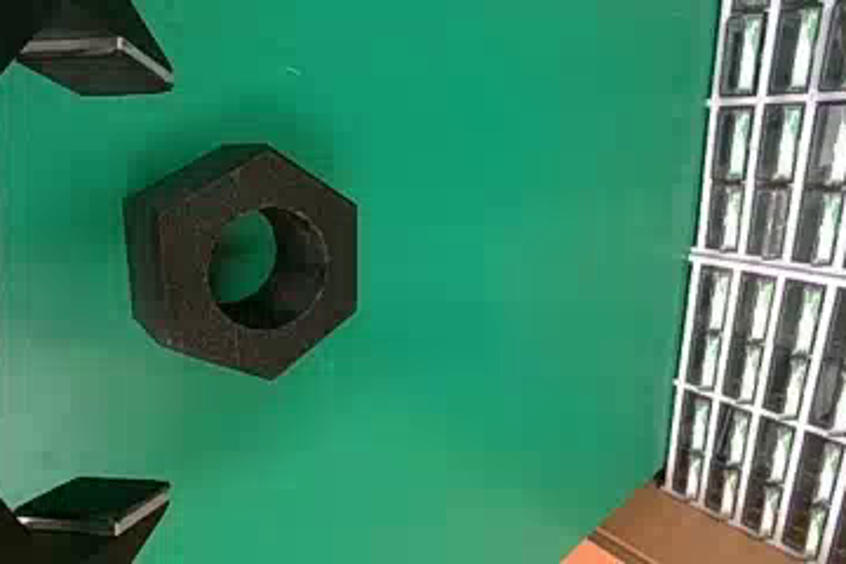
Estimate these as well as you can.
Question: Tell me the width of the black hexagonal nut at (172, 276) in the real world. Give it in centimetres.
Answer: 9.3 centimetres.

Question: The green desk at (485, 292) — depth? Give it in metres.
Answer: 0.370 metres.

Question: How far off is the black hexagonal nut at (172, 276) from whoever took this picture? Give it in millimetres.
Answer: 182 millimetres.

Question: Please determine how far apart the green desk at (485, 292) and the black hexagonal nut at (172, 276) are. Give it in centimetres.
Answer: 23.2 centimetres.

